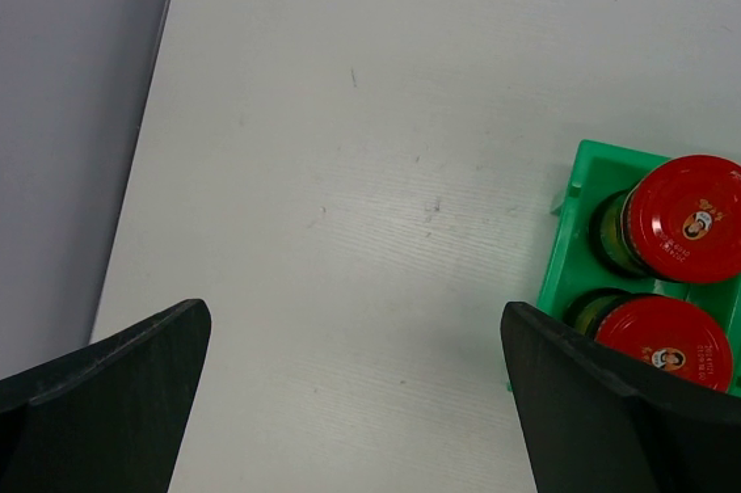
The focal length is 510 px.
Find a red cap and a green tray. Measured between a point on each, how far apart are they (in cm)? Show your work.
Red cap: at (698, 211), depth: about 25.6 cm
Green tray: at (605, 171), depth: about 32.9 cm
Difference in the image plane: about 3.5 cm
Depth difference = 32.9 - 25.6 = 7.3 cm
Distance = sqrt(difference in the image plane^2 + depth difference^2) = sqrt(3.5^2 + 7.3^2) = 8.1 cm
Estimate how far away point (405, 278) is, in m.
0.425
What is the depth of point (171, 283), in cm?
46.8
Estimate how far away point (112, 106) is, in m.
0.483
